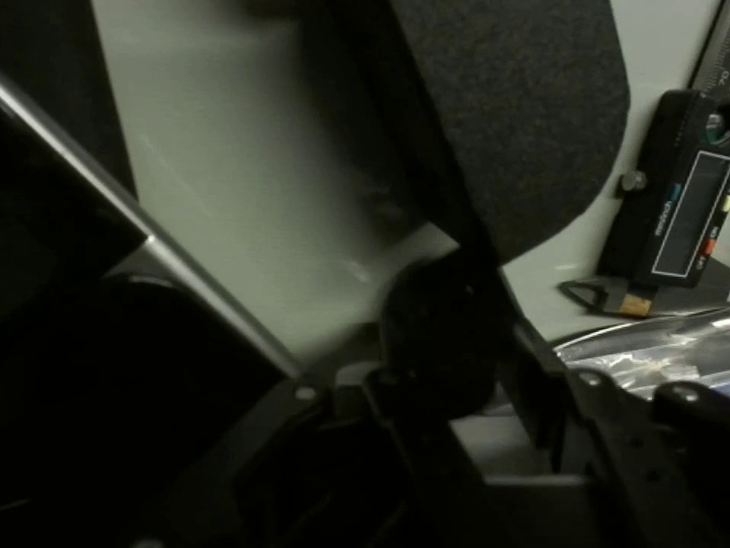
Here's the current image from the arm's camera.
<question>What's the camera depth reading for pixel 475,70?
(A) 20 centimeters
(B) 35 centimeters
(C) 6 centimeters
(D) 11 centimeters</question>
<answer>D</answer>
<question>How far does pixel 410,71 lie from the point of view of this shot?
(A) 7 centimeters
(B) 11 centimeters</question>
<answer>B</answer>
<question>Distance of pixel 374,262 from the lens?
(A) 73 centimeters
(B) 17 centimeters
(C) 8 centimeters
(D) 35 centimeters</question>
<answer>B</answer>
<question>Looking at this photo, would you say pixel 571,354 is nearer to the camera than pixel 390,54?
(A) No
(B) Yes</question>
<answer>A</answer>
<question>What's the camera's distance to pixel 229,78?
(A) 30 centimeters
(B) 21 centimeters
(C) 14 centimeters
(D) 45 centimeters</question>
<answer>C</answer>
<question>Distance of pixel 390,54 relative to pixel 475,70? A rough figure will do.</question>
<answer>2 centimeters</answer>
